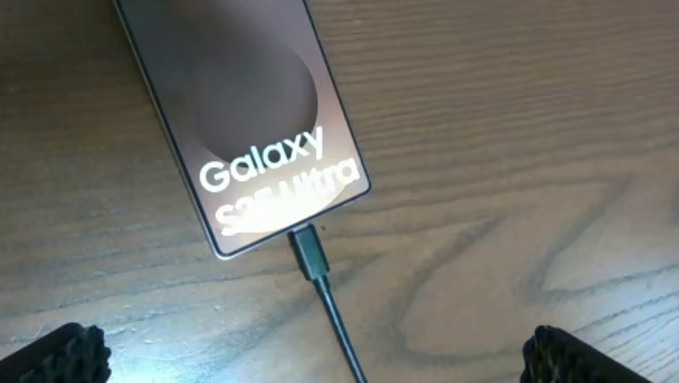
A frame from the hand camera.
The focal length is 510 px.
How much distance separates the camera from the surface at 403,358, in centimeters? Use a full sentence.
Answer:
The surface at 403,358 lies at roughly 25.3 centimeters from the camera.
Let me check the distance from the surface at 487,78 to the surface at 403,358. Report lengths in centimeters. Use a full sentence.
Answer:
The segment joining the surface at 487,78 and the surface at 403,358 has a length of 15.6 centimeters.
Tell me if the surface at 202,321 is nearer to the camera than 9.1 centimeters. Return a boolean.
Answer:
false
